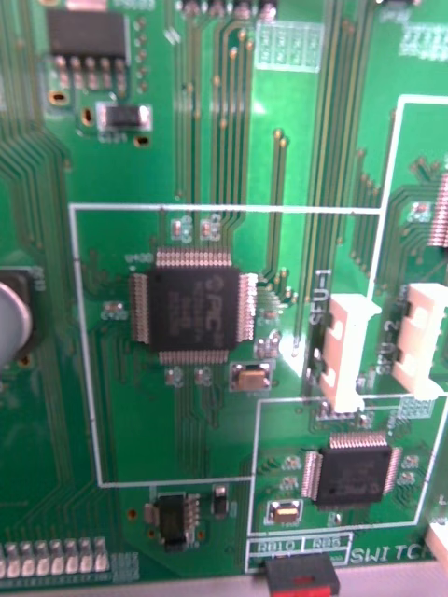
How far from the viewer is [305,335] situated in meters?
0.044

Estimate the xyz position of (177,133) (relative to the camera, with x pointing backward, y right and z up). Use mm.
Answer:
(-36, -4, 16)

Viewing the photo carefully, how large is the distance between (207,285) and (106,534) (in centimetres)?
4.0

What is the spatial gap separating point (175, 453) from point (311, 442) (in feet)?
0.060

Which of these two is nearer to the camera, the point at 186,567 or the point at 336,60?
the point at 336,60

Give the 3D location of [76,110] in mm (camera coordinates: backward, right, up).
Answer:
(-34, -13, 18)

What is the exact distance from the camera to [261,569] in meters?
0.057

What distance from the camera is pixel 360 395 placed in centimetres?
4.8

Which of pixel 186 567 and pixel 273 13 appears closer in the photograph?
pixel 273 13

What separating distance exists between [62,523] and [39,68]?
5.5cm

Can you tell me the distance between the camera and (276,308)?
0.140 feet

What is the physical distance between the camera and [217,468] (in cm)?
5.0

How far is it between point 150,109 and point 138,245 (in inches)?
0.52

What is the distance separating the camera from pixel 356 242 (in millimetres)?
41

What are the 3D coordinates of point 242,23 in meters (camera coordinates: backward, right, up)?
(-0.033, 0.002, 0.025)

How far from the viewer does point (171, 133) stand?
0.117 feet

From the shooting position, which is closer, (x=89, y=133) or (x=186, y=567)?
(x=89, y=133)

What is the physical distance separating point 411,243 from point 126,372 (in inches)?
1.43

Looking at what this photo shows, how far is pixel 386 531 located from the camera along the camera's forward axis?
57mm

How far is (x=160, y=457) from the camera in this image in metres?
0.048
